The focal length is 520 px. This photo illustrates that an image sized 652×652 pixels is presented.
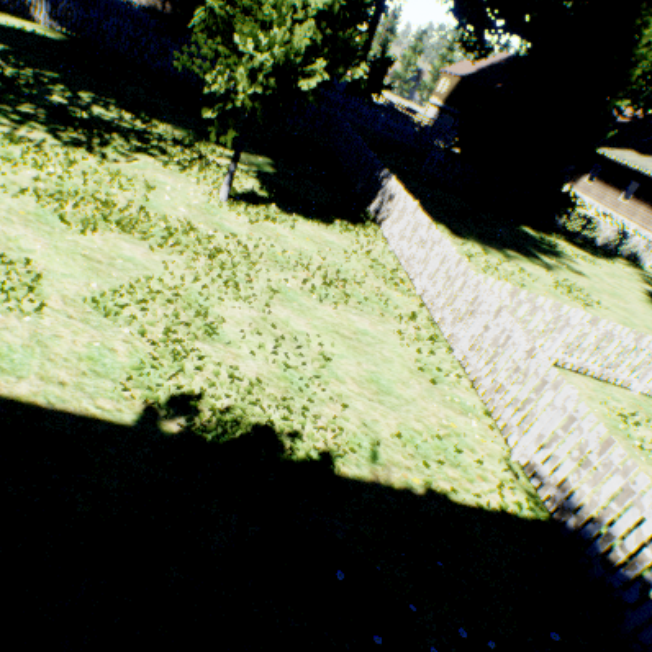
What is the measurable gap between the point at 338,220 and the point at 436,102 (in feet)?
215

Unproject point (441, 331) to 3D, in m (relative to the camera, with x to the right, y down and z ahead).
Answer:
(2.22, 0.13, 10.50)

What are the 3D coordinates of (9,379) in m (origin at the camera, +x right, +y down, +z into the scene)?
(-3.08, 0.52, 4.83)

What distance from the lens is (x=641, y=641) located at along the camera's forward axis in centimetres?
517

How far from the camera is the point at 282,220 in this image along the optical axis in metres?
12.3

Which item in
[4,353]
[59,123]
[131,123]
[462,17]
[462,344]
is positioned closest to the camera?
[4,353]

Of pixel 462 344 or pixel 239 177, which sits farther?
pixel 239 177

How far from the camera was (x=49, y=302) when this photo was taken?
610 cm

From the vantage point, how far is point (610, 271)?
25.3 meters

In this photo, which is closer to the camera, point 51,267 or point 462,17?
point 51,267

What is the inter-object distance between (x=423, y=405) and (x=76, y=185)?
713 cm

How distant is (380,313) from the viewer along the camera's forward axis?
993 centimetres

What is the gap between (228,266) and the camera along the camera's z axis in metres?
9.02

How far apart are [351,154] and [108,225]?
43.5ft

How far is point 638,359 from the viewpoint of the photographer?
37.8 feet

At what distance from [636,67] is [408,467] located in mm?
24911

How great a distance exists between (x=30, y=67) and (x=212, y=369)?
546 inches

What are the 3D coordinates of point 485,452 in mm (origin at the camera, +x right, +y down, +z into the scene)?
(2175, 1762, 7359)

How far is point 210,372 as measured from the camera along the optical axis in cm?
627

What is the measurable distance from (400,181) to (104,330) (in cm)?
1934

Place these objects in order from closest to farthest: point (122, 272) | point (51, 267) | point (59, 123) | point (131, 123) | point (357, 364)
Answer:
point (51, 267) < point (122, 272) < point (357, 364) < point (59, 123) < point (131, 123)

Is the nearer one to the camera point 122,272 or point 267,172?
point 122,272

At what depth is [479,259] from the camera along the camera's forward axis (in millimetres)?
16883
